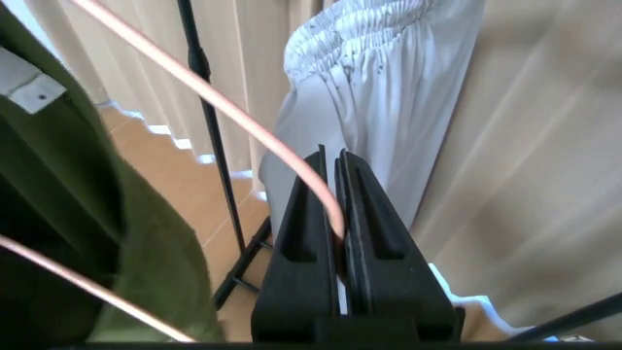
What's the depth to the spot at pixel [415, 261] (inches)? Answer: 3.4 in
Of the spot at pixel [576, 321] and the spot at pixel [155, 31], which sits deeper in the scene? Answer: the spot at pixel [155, 31]
depth from camera for the spot at pixel [387, 138]
(Unit: inches) Answer: 12.8 in
Depth-wise, the spot at pixel [364, 53] or the spot at pixel [280, 44]: which comes first? Answer: the spot at pixel [364, 53]
Estimate the true distance between the spot at pixel [155, 31] and the spot at pixel [280, 44]. (Unit: inches) Answer: 15.9 in
